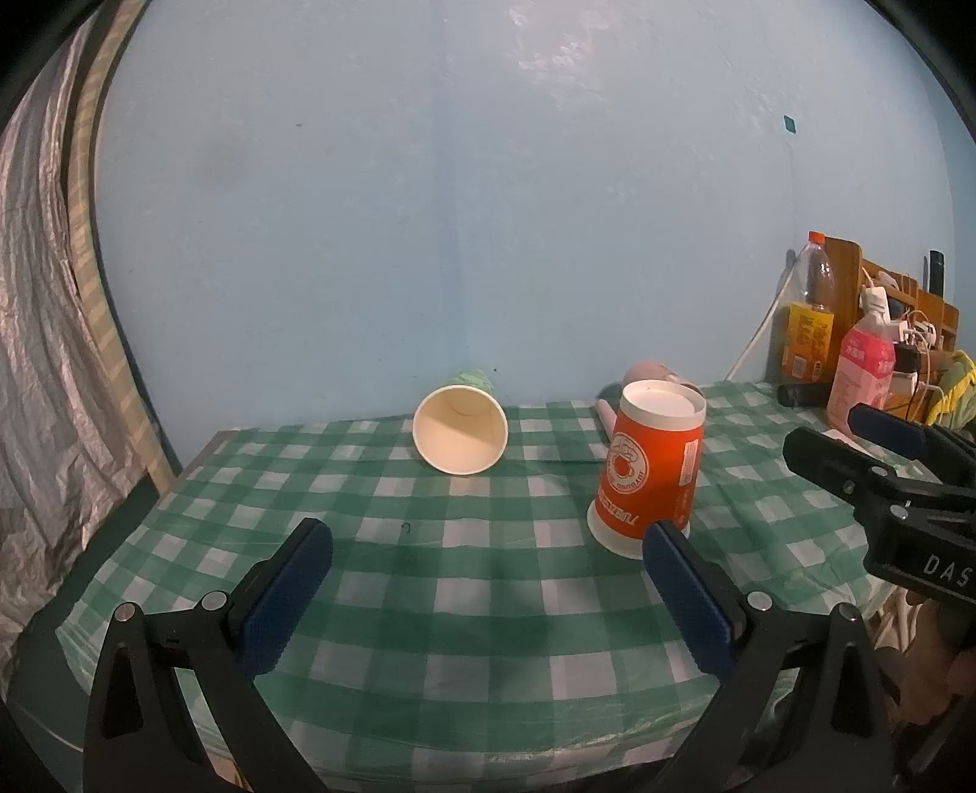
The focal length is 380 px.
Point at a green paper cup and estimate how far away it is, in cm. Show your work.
Location: (459, 425)
Opposite edges: (442, 386), (477, 472)
Size in the image = sqrt((477 - 442)^2 + (472 - 386)^2) = 93 px
True size ≈ 9.0 cm
Distance = focal length * true size / size in the image = 380 * 9.0 / 93 = 36.8 cm
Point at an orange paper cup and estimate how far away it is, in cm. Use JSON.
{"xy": [648, 474], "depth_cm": 22.1}
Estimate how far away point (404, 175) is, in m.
0.36
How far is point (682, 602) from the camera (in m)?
0.08
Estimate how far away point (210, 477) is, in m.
0.35
